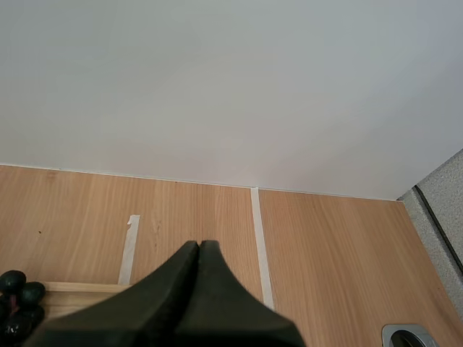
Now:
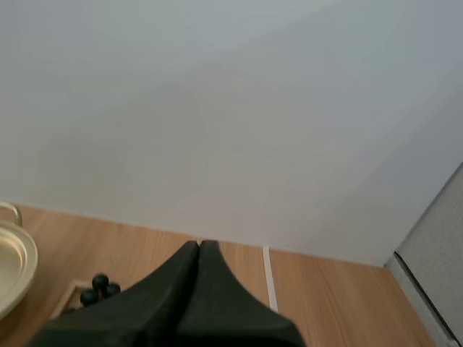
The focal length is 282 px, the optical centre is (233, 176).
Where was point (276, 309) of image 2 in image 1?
[267, 275]
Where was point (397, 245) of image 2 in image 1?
[420, 178]
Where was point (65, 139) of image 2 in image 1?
out of view
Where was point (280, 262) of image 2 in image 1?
[272, 208]
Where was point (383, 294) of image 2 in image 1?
[394, 237]
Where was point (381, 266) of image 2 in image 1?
[394, 200]
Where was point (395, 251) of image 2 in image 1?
[415, 185]
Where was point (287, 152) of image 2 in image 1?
[291, 60]
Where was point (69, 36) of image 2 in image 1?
out of view
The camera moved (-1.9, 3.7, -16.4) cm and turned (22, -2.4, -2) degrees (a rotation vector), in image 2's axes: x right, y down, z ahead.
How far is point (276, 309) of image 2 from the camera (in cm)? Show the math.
Match in image 1: (267, 275)
Lens distortion: small
Corrected for the turn = (267, 275) rotated by (-22, 2.4, 2) degrees = (283, 427)
Parallax in y = 427 - 309 = 118 px
Pixels from centre = 427 - 176 = 251 px
Depth = (focal length × move down - pixels from centre × move ahead) / parallax = (282 × 3.7 - 251 × (-16.4)) / 118 = (1043.4 - (-4116.4)) / 118 = 5159.8 / 118 = 43.7 cm
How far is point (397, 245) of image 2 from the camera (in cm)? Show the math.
Match in image 1: (420, 178)
Lens distortion: small
Corrected for the turn = (420, 178) rotated by (-22, 2.4, 2) degrees = (453, 302)
Parallax in y = 302 - 245 = 57 px
Pixels from centre = 302 - 176 = 126 px
Depth = (focal length × move down - pixels from centre × move ahead) / parallax = (282 × 3.7 - 126 × (-16.4)) / 57 = (1043.4 - (-2066.4)) / 57 = 3109.8 / 57 = 54.6 cm
